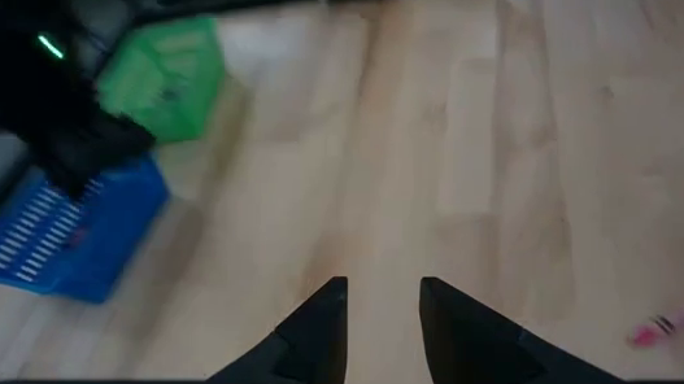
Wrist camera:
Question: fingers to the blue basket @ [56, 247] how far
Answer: ~41.9 cm

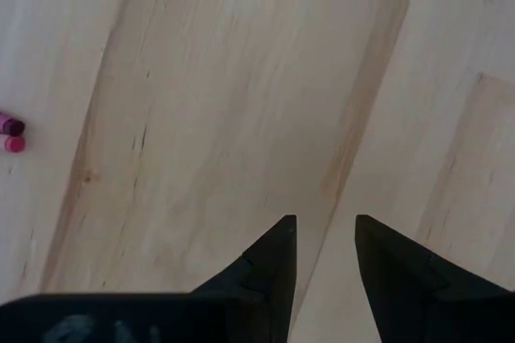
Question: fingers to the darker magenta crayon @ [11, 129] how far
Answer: ~16.5 cm

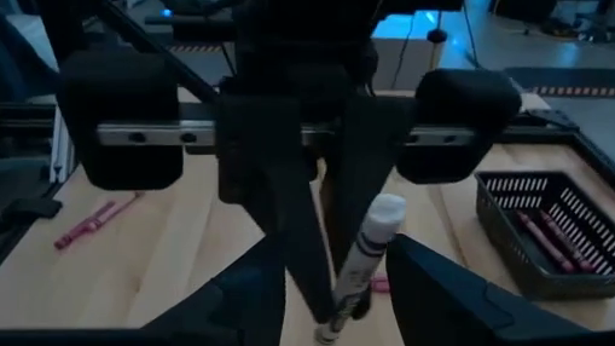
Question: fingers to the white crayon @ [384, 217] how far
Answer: ~2.2 cm

